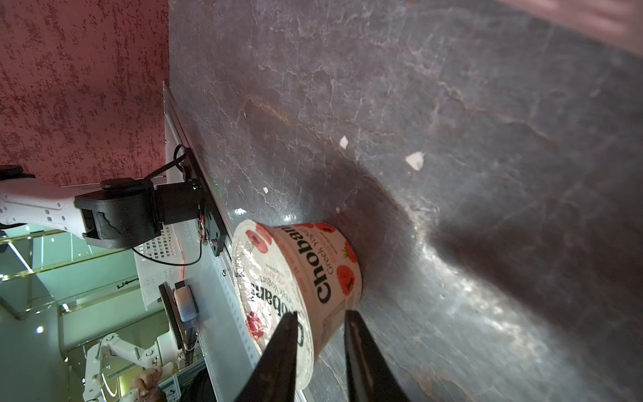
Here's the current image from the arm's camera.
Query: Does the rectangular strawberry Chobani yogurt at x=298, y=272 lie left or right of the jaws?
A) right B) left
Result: B
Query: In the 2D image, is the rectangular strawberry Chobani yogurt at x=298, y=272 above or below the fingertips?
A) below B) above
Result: B
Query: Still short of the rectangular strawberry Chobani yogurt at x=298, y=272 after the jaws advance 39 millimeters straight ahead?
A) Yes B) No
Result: B
